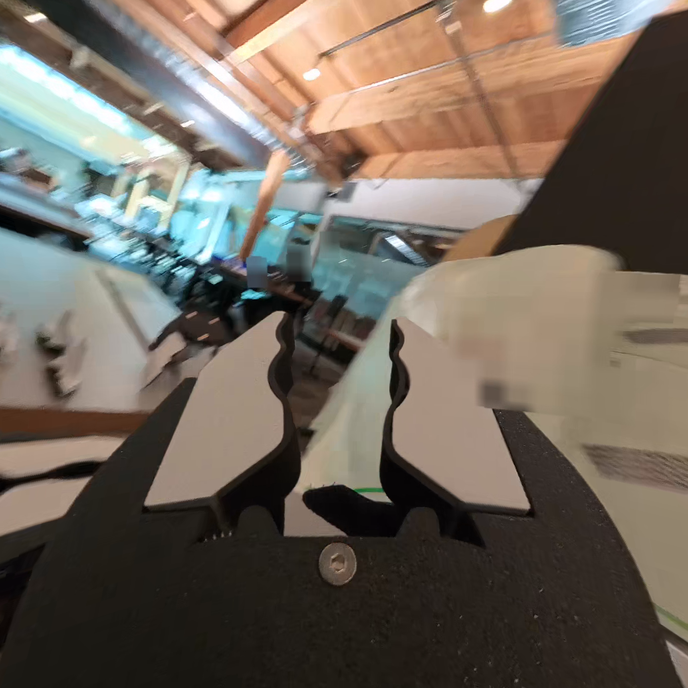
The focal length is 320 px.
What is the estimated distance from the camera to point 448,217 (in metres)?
4.275

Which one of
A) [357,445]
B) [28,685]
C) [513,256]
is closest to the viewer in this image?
[28,685]

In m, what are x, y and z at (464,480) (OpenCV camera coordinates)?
(0.025, 0.028, 0.066)

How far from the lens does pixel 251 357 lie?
10.0 centimetres

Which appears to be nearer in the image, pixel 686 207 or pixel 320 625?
pixel 320 625

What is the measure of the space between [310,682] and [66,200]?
6660 millimetres

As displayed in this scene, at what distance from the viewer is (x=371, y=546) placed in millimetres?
52

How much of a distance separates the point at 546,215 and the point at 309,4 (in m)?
3.612

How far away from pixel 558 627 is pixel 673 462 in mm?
169

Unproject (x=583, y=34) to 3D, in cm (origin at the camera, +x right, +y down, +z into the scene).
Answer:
(117.7, -151.8, 157.9)

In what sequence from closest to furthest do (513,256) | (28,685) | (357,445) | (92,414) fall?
(28,685)
(357,445)
(513,256)
(92,414)

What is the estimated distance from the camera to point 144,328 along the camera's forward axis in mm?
706

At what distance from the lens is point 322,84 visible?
4198 mm

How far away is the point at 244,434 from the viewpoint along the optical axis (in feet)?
0.246

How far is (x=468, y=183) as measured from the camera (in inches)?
163.36

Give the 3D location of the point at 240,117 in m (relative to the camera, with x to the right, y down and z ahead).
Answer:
(-1.345, -2.954, 4.158)

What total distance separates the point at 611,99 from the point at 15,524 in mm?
477

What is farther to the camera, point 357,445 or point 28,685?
point 357,445

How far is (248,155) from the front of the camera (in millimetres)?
4953

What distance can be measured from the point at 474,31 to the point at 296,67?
2.352 metres

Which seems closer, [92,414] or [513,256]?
[513,256]

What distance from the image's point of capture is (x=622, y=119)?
0.858ft

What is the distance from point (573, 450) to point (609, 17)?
7.542 ft
